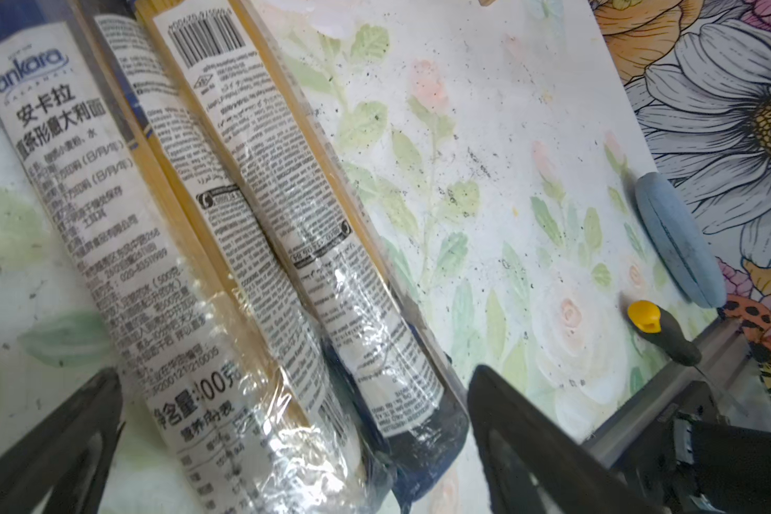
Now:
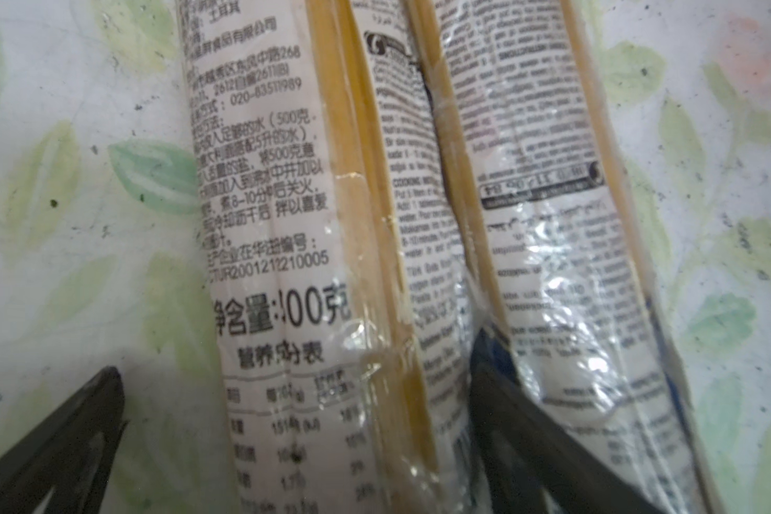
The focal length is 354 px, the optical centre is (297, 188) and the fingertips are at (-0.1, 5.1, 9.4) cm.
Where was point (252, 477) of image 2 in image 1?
[215, 500]
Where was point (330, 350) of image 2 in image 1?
[236, 401]
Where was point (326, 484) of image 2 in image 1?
[257, 476]
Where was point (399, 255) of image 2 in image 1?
[258, 325]
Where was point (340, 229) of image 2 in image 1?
[219, 330]
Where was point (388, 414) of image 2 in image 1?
[280, 417]
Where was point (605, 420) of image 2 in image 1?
[384, 362]
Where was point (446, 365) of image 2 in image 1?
[303, 371]
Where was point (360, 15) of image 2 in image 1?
[189, 185]
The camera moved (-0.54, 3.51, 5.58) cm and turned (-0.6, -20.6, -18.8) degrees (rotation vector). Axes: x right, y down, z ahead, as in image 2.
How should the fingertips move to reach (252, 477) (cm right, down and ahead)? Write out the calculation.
In image 1: (215, 500)
Lens distortion: small, but non-square pixels can throw off triangulation
Depth by eye ≈ 7.9 cm
Right of the camera ≈ -1.0 cm
Down from the camera ≈ 6.1 cm
From the fingertips = (right, down, depth) - fingertips = (-1.0, 6.1, 7.9) - (-0.1, 5.1, 9.4) = (-0.9, 1.0, -1.5) cm
Between the fingers? yes
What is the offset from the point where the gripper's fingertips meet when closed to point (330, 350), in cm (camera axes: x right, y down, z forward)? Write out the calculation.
In image 1: (236, 401)
Lens distortion: small, but non-square pixels can throw off triangulation
Depth by eye ≈ 7.8 cm
Right of the camera ≈ 0.7 cm
Down from the camera ≈ 3.3 cm
From the fingertips = (right, down, depth) - fingertips = (0.7, 3.3, 7.8) - (-0.1, 5.1, 9.4) = (0.8, -1.8, -1.6) cm
Between the fingers? no
